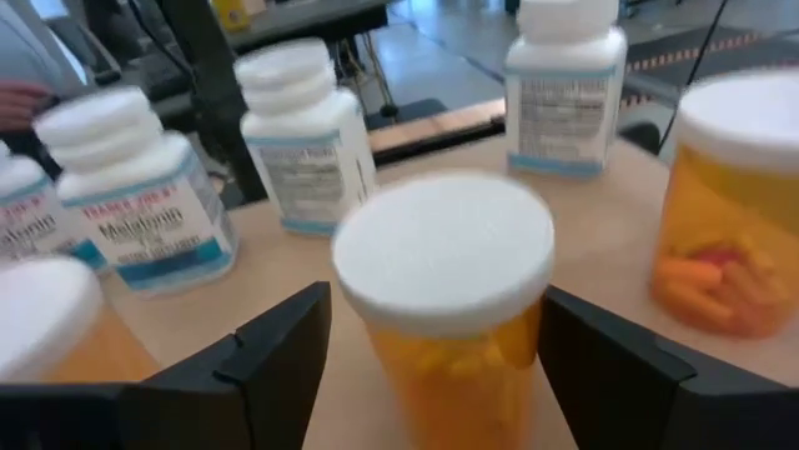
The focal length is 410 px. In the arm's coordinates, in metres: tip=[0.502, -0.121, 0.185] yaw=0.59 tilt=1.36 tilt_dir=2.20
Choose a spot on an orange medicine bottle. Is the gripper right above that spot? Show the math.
Orange medicine bottle: at (725, 274)
Spot straight below the gripper: (433, 295)
Gap right in the picture ≈ 0.088 m
Gap up in the picture ≈ 0.012 m
Picture right, in the arm's axes = (cos(yaw), sin(yaw)) = (cos(0.59), sin(0.59)) = (0.831, 0.556)
Picture up, in the arm's axes = (-sin(yaw), cos(yaw)) = (-0.556, 0.831)
Move = gap right × picture right + gap up × picture up = 0.088 × (0.831, 0.556) + 0.012 × (-0.556, 0.831) = (0.066, 0.059) m
Goal = tip + move = (0.502, -0.121) + (0.066, 0.059) = (0.568, -0.062) m
Length of the move = √(0.066² + 0.059²) = 0.089 m
Lined up (within 0.02 m)? 0.089 ≥ 0.02, so no
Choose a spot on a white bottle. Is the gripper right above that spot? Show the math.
White bottle: at (567, 55)
Spot straight below the gripper: (433, 295)
Gap right in the picture ≈ 0.074 m
Gap up in the picture ≈ 0.114 m
Picture right, in the arm's axes = (cos(yaw), sin(yaw)) = (cos(0.59), sin(0.59)) = (0.831, 0.556)
Picture up, in the arm's axes = (-sin(yaw), cos(yaw)) = (-0.556, 0.831)
Move = gap right × picture right + gap up × picture up = 0.074 × (0.831, 0.556) + 0.114 × (-0.556, 0.831) = (-0.002, 0.136) m
Goal = tip + move = (0.502, -0.121) + (-0.002, 0.136) = (0.500, 0.015) m
Length of the move = √((-0.002)² + 0.136²) = 0.136 m
Lined up (within 0.02 m)? 0.136 ≥ 0.02, so no
